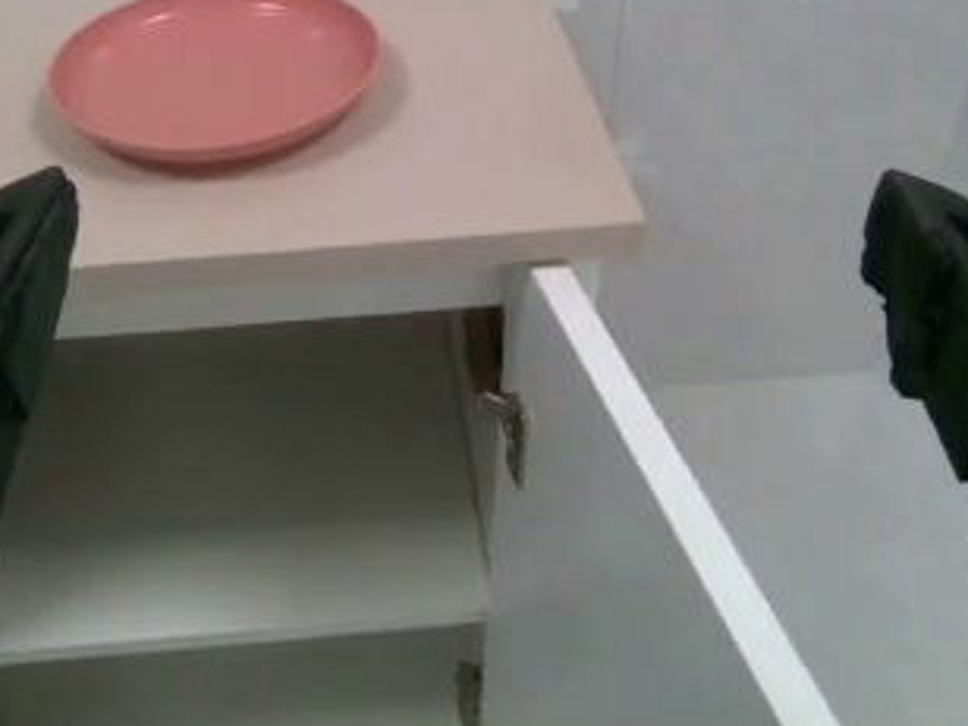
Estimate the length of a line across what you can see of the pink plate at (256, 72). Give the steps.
True size: about 16.8 cm
Endpoints: (51, 72), (378, 72)
Size in the image = 378 - 51 = 327 px
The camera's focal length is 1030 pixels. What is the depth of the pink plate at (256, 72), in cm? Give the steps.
Depth = focal length * true size / size in the image = 1030 * 16.8 / 327 = 52.9 cm
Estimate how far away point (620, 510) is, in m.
0.39
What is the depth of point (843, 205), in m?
1.27
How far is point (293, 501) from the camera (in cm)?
75.2
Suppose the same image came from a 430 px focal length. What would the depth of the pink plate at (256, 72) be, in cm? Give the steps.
Depth = focal length * true size / size in the image = 430 * 16.8 / 327 = 22.1 cm
